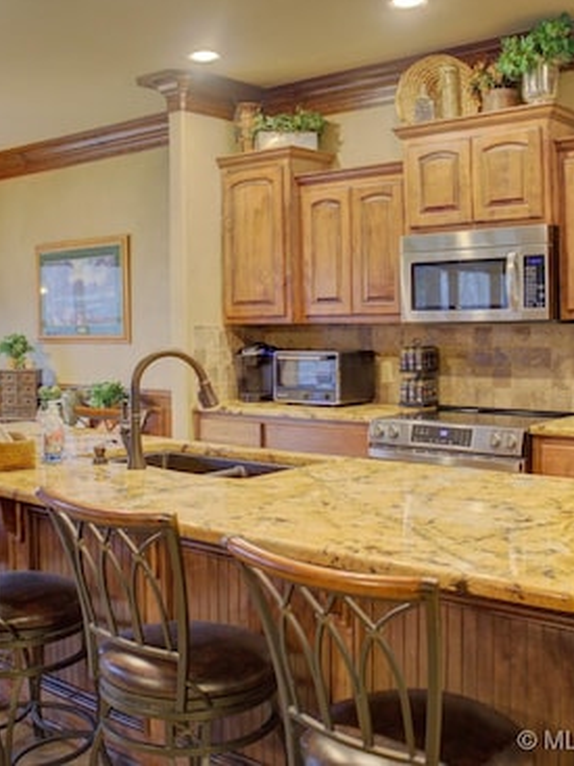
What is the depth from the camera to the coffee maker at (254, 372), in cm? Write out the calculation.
Opposite edges: (254, 343), (254, 402)
Physical size across the line of sight ≈ 34.5 cm
Size in the image = 402 − 343 = 59 px
Focal length ≈ 910 px
Distance = focal length × physical size / size in the image = 910 × 34.5 / 59 = 532.1 cm
